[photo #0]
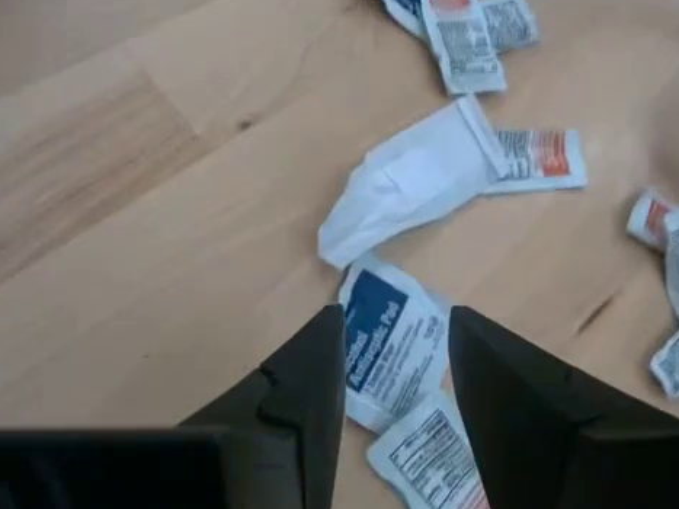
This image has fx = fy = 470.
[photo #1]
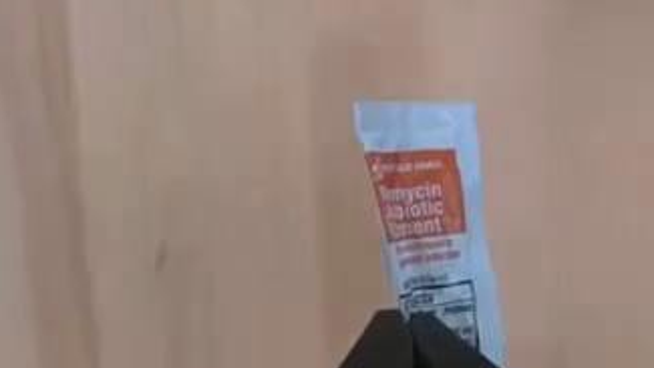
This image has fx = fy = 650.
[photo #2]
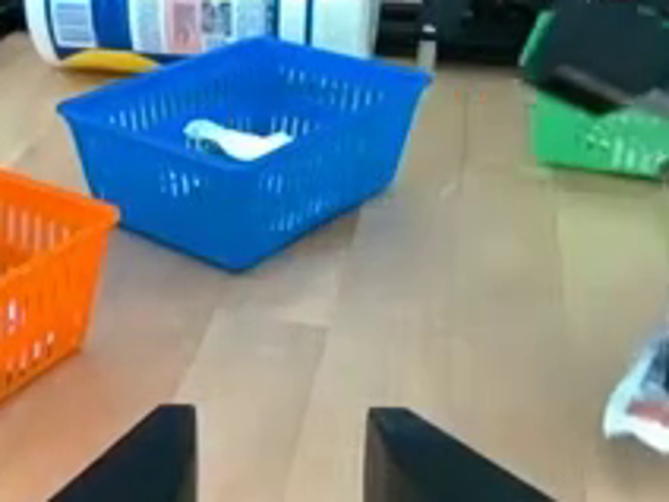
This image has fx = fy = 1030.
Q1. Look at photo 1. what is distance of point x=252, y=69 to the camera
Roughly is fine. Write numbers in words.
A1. Ten inches.

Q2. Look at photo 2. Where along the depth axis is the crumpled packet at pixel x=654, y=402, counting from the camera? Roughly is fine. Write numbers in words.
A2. Fourteen inches.

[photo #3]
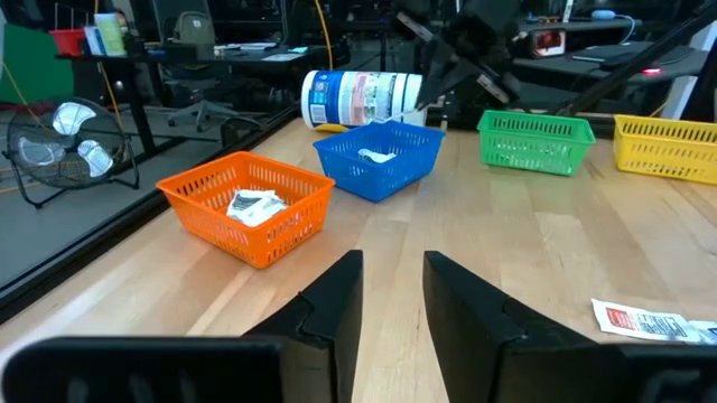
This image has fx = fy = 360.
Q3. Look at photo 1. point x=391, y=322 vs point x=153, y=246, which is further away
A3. Point x=153, y=246.

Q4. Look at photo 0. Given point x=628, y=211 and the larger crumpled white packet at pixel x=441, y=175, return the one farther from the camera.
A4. Point x=628, y=211.

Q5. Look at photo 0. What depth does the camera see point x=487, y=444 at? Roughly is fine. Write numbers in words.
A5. Three inches.

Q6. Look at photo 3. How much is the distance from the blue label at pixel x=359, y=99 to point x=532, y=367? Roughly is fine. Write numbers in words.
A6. Twenty-four inches.

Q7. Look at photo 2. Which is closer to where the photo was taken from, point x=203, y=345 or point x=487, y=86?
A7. Point x=203, y=345.

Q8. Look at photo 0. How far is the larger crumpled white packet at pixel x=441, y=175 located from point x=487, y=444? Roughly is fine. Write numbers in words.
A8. Five inches.

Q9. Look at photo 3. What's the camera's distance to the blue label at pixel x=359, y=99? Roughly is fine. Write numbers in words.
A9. Twenty-four inches.

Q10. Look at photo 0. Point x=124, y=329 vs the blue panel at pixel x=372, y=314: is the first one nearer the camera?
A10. Yes.

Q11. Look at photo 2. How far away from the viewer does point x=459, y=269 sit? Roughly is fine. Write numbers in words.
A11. Eighteen inches.

